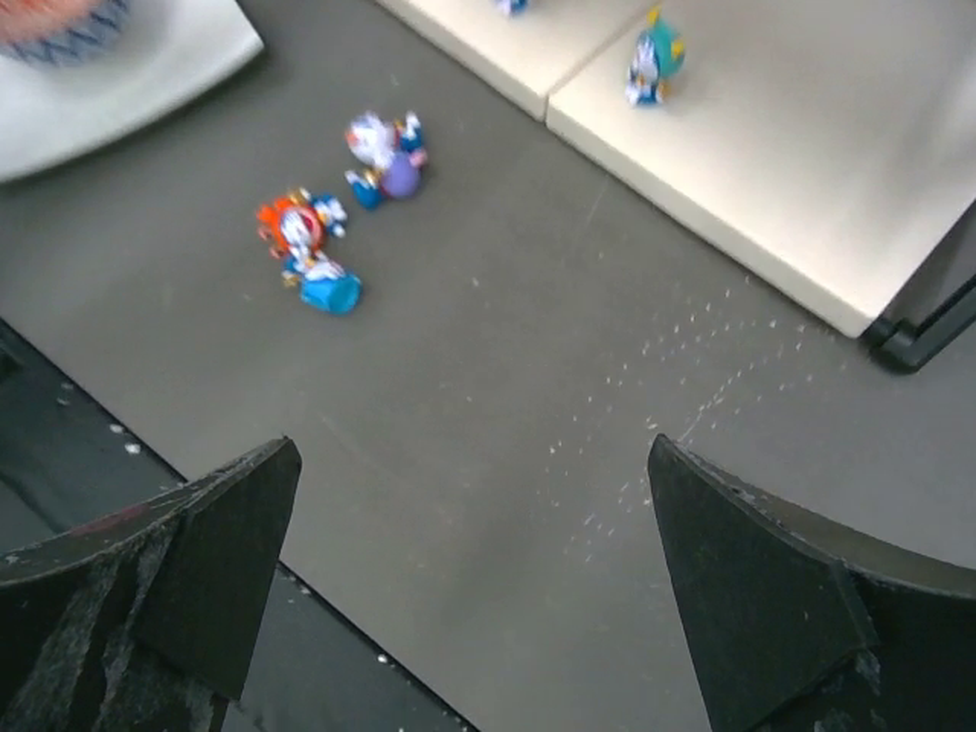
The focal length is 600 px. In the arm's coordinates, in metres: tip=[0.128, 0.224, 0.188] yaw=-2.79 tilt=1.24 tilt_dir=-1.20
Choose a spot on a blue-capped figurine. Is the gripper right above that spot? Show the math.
Blue-capped figurine: at (659, 54)
Going straight down, the gripper lands at: (500, 529)
Error right in the picture ≈ 0.093 m
Error up in the picture ≈ 0.249 m
Picture right, in the arm's axes = (cos(yaw), sin(yaw)) = (cos(-2.79), sin(-2.79)) = (-0.939, -0.344)
Picture up, in the arm's axes = (-sin(yaw), cos(yaw)) = (0.344, -0.939)
Move = error right × picture right + error up × picture up = 0.093 × (-0.939, -0.344) + 0.249 × (0.344, -0.939) = (-0.002, -0.266) m
Goal = tip + move = (0.128, 0.224) + (-0.002, -0.266) = (0.126, -0.042) m
Distance to move = √((-0.002)² + (-0.266)²) = 0.266 m
Lined up (within 0.02 m)? 0.266 ≥ 0.02, so no
